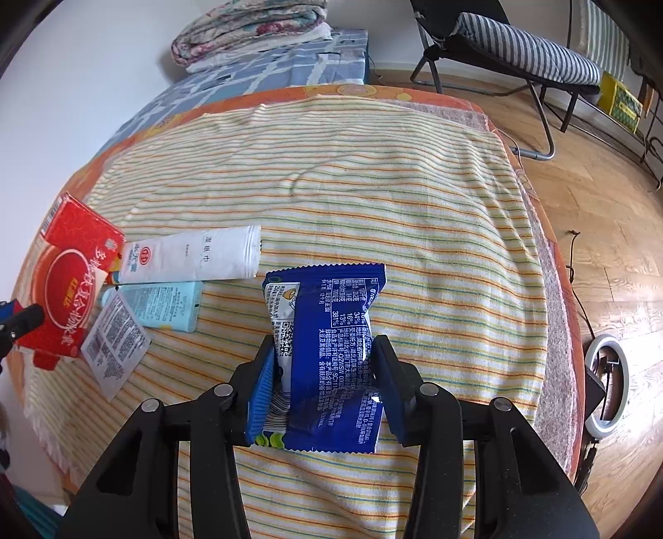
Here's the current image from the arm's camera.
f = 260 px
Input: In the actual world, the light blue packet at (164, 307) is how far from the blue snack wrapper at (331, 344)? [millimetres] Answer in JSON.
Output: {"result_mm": 128}
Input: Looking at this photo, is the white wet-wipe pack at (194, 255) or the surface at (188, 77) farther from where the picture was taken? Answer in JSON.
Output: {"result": "surface at (188, 77)"}
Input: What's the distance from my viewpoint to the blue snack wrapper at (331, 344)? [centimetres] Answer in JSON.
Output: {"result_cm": 10.4}
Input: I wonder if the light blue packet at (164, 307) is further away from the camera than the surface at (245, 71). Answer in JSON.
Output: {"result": false}
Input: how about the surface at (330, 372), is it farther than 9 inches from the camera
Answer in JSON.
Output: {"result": false}
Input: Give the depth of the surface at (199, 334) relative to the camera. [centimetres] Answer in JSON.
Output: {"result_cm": 14.6}
